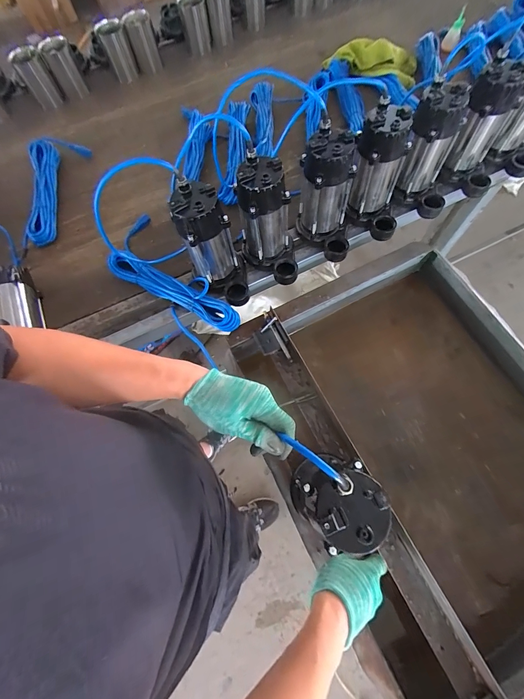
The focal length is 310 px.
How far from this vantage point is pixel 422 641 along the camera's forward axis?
660 mm

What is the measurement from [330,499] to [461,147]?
2.794ft

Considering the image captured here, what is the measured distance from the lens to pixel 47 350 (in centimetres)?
35.5

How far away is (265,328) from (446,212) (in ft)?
2.901

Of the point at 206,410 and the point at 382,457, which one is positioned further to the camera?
the point at 382,457

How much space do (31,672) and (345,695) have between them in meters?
1.414

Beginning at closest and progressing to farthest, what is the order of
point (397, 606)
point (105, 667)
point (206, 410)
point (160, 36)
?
point (105, 667)
point (206, 410)
point (397, 606)
point (160, 36)

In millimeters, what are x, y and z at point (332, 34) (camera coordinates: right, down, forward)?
(272, -1217, 1117)

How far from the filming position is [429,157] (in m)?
0.672

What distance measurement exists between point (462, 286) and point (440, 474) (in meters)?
0.442

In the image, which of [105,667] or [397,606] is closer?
[105,667]

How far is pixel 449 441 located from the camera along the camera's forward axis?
2.522 feet

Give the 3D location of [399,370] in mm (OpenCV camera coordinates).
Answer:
(365, 52, 819)

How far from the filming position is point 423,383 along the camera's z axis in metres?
0.805

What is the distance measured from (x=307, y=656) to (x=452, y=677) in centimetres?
31.7

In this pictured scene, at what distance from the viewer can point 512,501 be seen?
0.742m

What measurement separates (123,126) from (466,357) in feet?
4.242

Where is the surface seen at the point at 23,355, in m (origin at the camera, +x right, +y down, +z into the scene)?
(-0.266, 0.005, 0.343)

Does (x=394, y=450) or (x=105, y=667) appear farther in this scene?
(x=394, y=450)

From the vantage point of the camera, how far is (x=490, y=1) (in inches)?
44.07

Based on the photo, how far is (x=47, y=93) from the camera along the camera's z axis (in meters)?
1.055

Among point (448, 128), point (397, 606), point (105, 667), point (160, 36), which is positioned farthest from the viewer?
point (160, 36)

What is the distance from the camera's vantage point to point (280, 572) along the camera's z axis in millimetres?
1242
